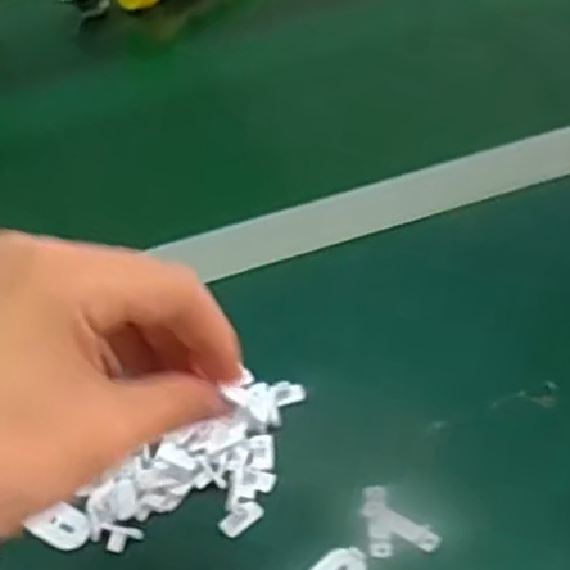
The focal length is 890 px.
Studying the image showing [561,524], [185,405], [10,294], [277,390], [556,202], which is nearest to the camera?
[10,294]

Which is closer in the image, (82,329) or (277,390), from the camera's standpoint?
(82,329)

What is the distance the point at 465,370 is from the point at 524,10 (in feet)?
1.785

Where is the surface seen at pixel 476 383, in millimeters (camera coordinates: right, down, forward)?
(100, 52, 467)

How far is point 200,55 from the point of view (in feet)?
2.792

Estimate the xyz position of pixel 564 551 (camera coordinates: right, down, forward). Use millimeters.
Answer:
(125, 120, 394)

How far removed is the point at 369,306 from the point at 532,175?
15.9 cm

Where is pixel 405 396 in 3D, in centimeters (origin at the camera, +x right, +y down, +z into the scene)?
(6.3, 5.8, 46.4)

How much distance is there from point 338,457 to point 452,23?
58.7 centimetres

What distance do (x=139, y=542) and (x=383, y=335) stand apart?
0.173 metres

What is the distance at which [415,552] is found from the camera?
1.304 ft

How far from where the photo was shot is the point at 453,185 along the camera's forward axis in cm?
58.9

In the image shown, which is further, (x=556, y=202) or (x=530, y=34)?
(x=530, y=34)

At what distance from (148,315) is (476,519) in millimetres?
219

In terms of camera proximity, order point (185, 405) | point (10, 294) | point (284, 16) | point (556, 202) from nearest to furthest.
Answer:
1. point (10, 294)
2. point (185, 405)
3. point (556, 202)
4. point (284, 16)

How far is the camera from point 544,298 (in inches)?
20.23

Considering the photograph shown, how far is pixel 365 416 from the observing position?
457mm

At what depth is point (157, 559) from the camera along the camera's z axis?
1.328 feet

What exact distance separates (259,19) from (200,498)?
56.0cm

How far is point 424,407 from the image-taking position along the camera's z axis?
1.505 ft

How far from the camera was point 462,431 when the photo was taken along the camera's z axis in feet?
1.467

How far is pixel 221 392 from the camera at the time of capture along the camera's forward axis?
295mm

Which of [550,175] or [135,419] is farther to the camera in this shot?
[550,175]
